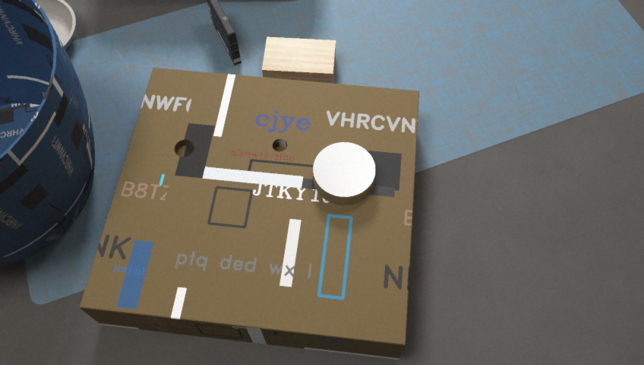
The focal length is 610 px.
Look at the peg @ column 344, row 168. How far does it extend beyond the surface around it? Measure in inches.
0.5 inches.
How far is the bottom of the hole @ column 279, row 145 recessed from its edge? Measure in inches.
0.4 inches.
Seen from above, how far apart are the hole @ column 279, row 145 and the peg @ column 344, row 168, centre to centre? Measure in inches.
2.0 inches.
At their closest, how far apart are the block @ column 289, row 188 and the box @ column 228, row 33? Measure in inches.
1.5 inches.
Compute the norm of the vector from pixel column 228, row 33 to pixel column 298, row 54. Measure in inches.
2.2 inches.
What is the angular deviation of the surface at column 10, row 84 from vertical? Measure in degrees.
17 degrees.
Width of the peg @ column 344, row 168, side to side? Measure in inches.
1.6 inches.
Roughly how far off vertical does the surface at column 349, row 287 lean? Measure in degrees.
90 degrees.
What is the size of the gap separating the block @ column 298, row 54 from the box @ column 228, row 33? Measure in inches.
0.8 inches.
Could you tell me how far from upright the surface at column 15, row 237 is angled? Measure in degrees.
10 degrees.
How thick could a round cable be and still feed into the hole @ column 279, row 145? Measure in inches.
0.4 inches.
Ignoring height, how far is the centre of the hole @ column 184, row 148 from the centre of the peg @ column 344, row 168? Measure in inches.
4.5 inches.
